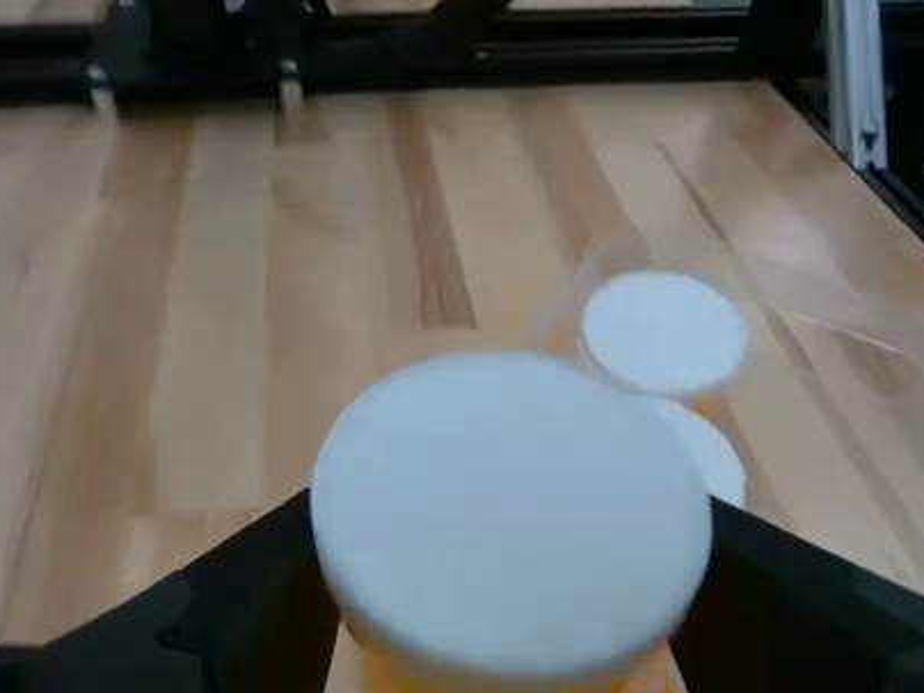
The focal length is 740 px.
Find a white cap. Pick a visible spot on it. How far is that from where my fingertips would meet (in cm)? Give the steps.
Where the fingertips would meet: at (502, 512), depth ≈ 11.0 cm
White cap: at (511, 520), depth ≈ 7.9 cm
Forward = object depth − fingertip depth = 7.9 − 11.0 = -3.1 cm
Right of the fingertips ≈ -0.2 cm
Down from the fingertips ≈ -0.4 cm
Total distance = √(forward² + right² + down²) = √((-3.1)² + (-0.2)² + (-0.4)²) = 3.1 cm
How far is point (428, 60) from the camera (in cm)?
45.6
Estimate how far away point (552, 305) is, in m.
0.327
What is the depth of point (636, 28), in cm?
49.5
